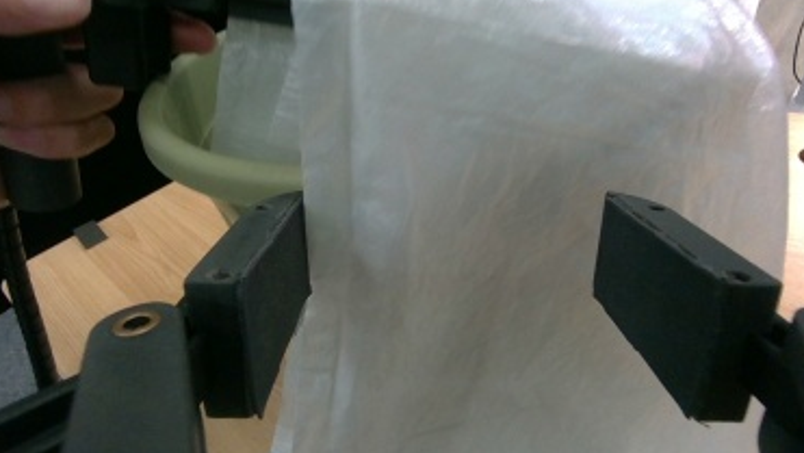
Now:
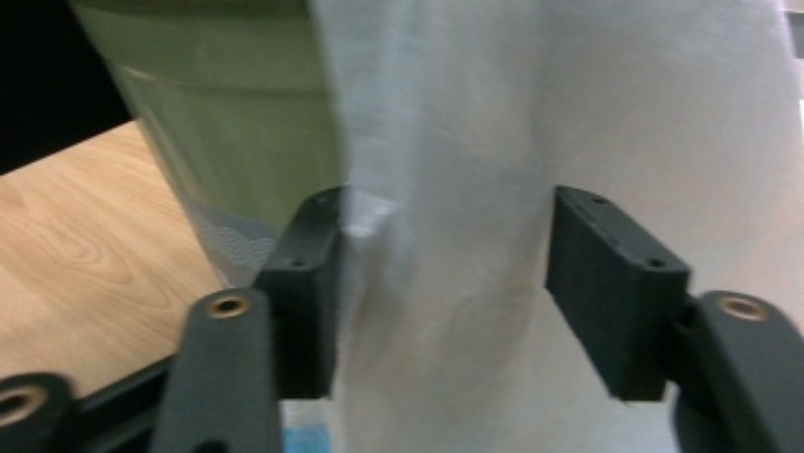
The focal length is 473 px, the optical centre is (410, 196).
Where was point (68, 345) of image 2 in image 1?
hidden
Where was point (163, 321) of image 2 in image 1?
hidden
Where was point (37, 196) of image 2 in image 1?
[147, 231]
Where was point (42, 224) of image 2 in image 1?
[152, 257]
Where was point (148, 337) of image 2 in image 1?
hidden
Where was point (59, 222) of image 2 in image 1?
[165, 255]
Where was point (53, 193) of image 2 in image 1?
[159, 229]
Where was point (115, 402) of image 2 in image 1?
on the gripper
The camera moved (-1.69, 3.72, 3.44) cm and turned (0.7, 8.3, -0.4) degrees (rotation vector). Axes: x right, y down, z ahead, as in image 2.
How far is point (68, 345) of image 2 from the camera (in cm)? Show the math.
Match in image 1: hidden, so can't triangulate
Depth by eye ≈ 25.5 cm
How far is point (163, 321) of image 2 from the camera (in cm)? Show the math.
Match in image 1: hidden, so can't triangulate
Depth by eye ≈ 26.7 cm
